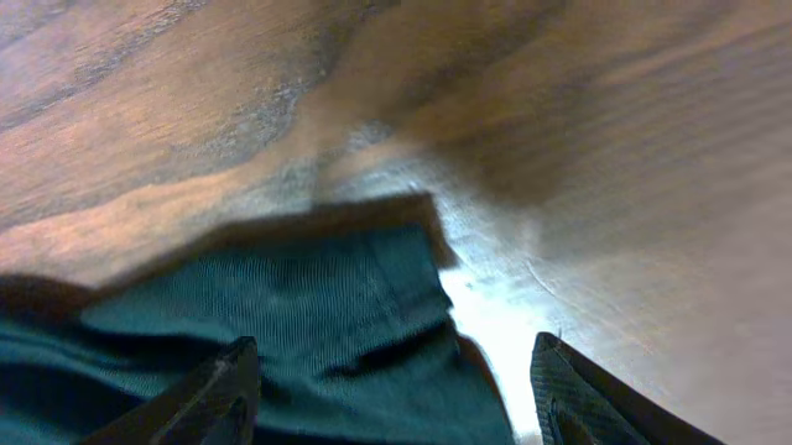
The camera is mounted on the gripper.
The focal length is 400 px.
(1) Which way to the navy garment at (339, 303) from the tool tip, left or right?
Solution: Left
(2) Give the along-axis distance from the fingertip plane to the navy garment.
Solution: 0.8 in
